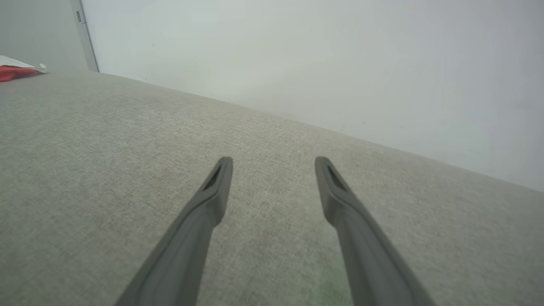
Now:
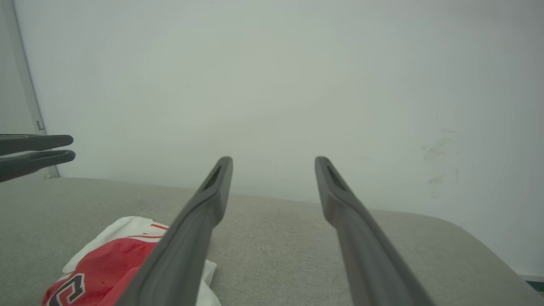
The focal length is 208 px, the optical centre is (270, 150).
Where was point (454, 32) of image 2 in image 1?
out of view
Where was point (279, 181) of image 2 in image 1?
[358, 122]
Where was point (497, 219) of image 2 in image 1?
out of view
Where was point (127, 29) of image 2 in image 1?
out of view
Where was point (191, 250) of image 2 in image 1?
on the gripper
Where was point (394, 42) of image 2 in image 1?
out of view
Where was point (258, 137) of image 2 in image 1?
[342, 46]
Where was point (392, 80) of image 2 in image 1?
out of view
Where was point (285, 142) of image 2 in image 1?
[387, 57]
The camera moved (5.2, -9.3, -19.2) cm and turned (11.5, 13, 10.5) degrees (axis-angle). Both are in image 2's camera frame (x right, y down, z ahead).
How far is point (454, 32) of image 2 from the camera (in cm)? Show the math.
Same point in image 1: out of view, so can't triangulate
Depth ≈ 49.3 cm
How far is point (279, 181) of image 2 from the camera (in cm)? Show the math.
Same point in image 1: (358, 122)
Lens distortion: small
With the camera's turn undone = (358, 122) rotated by (-11.5, -13, -10.5) degrees = (304, 154)
Parallax in y = 154 − 181 = -27 px
Pixels from centre = 154 − 150 = 4 px
Depth = (focal length × move down − pixels from centre × move ahead) / parallax = (208 × (-9.3) − 4 × (-19.2)) / (-27) = (-1934.4 − (-76.8)) / (-27) = -1857.6 / (-27) = 68.8 cm
